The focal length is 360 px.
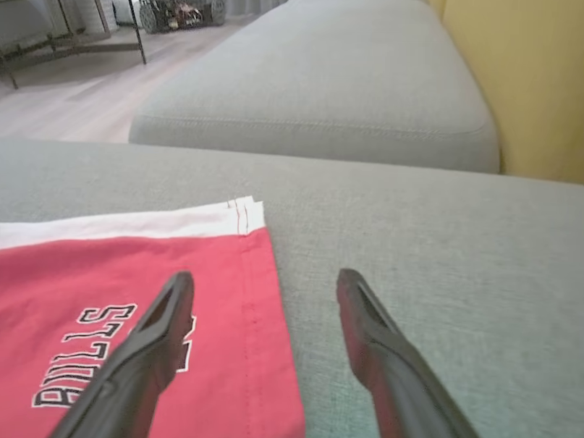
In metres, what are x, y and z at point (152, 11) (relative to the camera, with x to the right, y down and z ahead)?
(-1.125, -1.669, 2.908)

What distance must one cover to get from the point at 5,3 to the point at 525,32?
2.69 meters

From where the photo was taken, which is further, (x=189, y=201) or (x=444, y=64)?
(x=444, y=64)

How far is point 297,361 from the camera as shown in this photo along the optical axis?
0.15 m

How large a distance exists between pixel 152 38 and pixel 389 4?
7.402ft

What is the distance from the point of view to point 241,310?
15.6cm

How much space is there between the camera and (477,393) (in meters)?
0.14

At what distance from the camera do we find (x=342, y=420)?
0.440ft

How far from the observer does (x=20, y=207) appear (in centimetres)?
26.1

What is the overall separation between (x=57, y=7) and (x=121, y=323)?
10.163 feet

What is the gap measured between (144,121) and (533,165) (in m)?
0.54

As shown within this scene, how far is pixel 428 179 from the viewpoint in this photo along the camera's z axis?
0.995ft

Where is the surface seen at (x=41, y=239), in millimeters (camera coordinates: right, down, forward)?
(-144, 11, 191)

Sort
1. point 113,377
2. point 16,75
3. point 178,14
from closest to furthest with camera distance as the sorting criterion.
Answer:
point 113,377, point 16,75, point 178,14

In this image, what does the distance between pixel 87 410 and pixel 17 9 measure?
2.93 metres

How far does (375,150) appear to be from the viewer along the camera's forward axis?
49.3cm

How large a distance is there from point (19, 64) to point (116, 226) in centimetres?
283.8

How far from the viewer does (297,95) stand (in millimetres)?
537

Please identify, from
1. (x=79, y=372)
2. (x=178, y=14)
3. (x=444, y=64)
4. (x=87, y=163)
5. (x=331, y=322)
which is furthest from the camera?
(x=178, y=14)

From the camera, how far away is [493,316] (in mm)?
177

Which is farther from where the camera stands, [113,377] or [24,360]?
[24,360]

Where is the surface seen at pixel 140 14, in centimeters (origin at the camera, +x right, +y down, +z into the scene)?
(-125.6, -168.4, 297.2)

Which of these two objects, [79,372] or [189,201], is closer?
[79,372]
